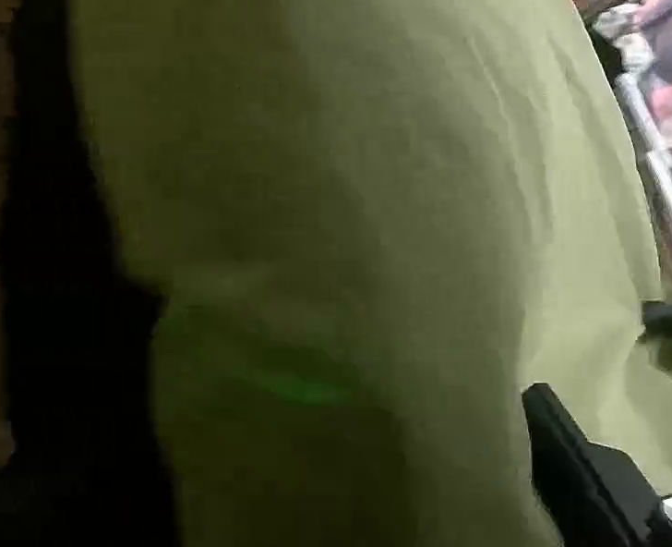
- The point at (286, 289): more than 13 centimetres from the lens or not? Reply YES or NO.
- NO
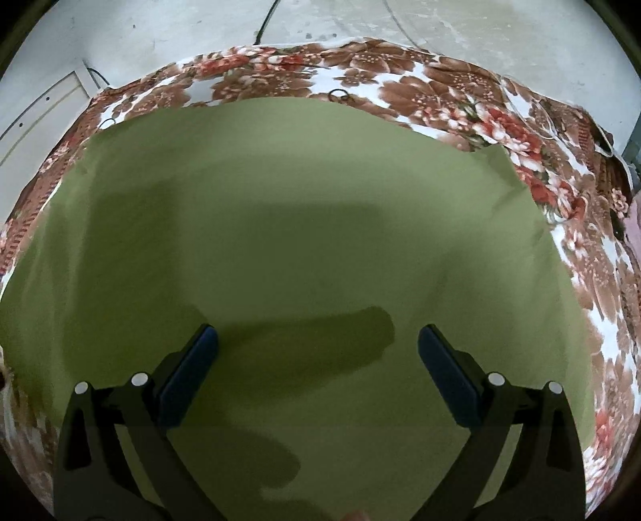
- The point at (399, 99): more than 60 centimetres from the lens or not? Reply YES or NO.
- NO
